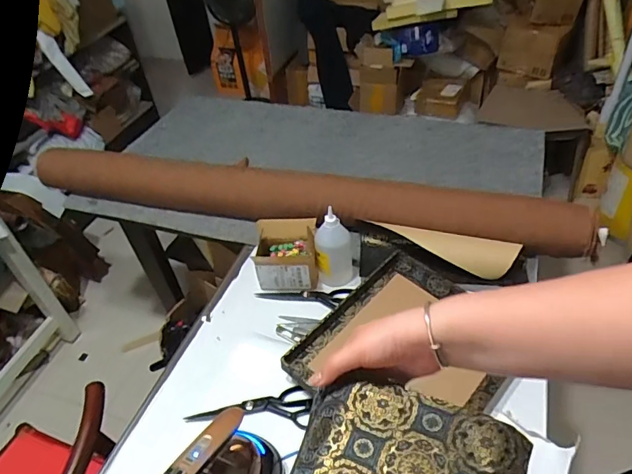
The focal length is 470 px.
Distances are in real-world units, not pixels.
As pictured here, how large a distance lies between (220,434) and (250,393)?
0.765ft

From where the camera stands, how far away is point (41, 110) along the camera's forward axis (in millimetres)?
2093

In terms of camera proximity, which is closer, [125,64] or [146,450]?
[146,450]

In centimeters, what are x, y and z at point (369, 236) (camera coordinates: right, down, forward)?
(12.8, -0.1, 113.5)

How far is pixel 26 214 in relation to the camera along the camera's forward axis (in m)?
1.805

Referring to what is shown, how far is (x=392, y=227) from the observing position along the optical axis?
1.063m

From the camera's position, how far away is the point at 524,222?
1009mm

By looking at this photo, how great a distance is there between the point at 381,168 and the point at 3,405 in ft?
5.232

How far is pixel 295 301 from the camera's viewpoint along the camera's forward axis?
1011mm

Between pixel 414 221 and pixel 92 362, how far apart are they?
140.1 cm

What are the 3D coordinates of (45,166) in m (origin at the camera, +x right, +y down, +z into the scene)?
(-0.775, -0.203, 1.354)

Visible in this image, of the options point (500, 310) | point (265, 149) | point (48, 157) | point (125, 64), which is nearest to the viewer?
point (500, 310)

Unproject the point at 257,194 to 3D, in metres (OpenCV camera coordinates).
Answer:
(-0.151, -0.110, 1.212)

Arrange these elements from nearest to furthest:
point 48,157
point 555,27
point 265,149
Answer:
1. point 48,157
2. point 265,149
3. point 555,27

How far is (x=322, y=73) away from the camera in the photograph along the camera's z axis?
2.512 meters

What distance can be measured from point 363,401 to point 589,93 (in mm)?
2061

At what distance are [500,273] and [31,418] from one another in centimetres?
162.0

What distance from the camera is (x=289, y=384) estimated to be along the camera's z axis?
34.52 inches

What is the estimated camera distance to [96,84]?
2214 millimetres

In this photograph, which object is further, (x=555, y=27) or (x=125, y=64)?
(x=125, y=64)

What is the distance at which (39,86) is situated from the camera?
2078 mm

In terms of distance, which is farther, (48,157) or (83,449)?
(48,157)

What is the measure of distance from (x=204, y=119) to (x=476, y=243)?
1005mm
